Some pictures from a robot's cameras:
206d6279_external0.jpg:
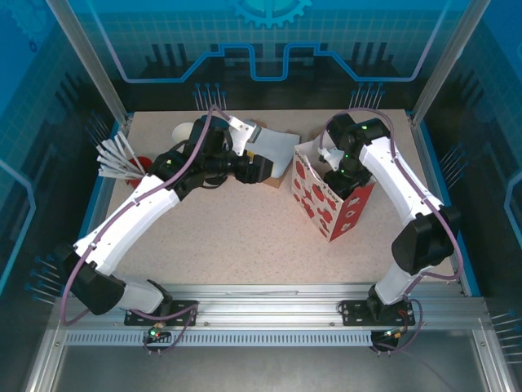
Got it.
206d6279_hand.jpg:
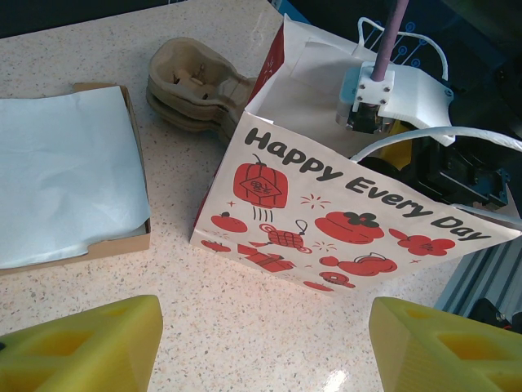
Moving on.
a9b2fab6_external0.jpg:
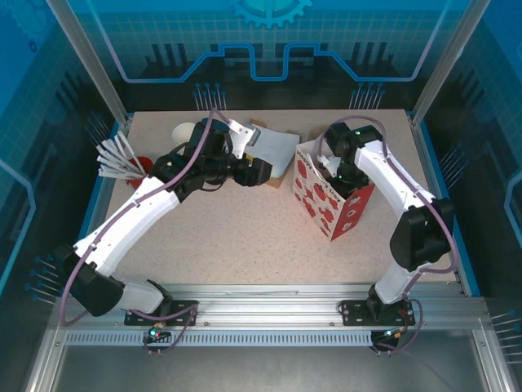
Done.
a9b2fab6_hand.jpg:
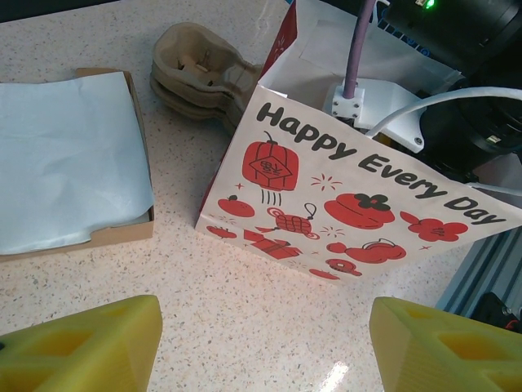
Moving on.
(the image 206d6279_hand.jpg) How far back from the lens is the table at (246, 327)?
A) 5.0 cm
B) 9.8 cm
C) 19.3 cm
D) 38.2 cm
D
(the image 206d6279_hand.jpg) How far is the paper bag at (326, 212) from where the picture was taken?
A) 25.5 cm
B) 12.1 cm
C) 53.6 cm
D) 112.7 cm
A
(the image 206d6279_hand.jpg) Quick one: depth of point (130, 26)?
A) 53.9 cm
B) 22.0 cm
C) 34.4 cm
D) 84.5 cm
A
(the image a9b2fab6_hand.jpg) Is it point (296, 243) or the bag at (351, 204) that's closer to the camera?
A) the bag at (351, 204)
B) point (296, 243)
A
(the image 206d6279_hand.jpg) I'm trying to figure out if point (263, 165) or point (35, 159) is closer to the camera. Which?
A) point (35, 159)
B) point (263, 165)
B
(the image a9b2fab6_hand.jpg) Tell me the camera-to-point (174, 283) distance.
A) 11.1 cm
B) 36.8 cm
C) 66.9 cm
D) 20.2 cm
B
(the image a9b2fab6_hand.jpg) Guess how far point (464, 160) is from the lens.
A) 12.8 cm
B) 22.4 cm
B
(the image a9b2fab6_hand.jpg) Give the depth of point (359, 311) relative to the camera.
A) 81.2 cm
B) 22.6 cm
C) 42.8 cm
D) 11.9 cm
C
